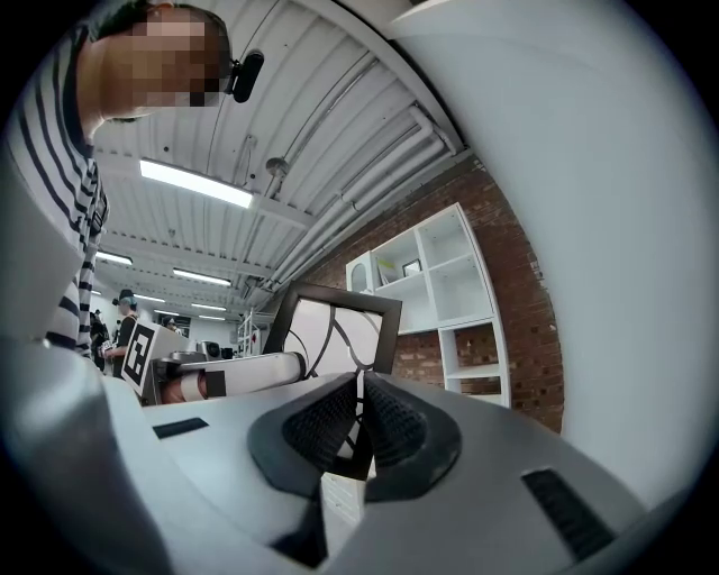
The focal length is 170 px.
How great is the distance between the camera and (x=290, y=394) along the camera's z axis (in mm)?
71

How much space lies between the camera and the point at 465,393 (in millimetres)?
851

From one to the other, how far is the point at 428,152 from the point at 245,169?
1.770 meters

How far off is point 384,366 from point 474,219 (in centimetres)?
133.0

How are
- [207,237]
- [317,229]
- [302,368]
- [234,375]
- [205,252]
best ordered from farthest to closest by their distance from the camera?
[205,252] > [207,237] > [317,229] > [302,368] > [234,375]

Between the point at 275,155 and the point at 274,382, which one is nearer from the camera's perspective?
the point at 274,382

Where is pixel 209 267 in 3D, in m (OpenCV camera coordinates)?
(-3.193, -0.400, 2.898)

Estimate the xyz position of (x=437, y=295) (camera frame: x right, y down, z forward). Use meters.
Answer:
(0.437, 0.052, 0.907)

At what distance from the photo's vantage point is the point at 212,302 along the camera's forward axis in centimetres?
360.8

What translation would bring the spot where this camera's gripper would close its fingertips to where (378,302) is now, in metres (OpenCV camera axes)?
(0.022, -0.039, 0.038)

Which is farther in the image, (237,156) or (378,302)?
(237,156)

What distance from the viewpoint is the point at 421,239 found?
3.295 ft

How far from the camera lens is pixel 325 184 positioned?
174.7 cm

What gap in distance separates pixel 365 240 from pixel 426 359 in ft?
4.496

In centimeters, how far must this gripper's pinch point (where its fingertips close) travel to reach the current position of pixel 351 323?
4.0

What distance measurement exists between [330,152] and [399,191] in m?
0.782

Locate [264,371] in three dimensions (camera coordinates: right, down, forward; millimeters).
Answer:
(-71, 63, 109)

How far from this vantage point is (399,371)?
1256 mm

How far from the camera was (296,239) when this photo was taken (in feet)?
8.508

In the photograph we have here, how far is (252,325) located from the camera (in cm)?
298.1

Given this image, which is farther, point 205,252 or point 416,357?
point 205,252

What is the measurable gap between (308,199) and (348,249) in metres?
0.815

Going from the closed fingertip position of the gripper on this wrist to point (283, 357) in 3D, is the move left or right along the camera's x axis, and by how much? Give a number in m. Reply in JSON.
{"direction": "left", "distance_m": 0.053}

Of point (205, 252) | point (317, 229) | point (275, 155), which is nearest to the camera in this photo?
point (275, 155)

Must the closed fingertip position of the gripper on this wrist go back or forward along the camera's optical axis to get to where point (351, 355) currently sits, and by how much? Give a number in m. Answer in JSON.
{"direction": "forward", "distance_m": 0.023}

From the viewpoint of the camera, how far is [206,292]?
3402mm

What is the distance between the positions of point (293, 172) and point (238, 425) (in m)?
2.091
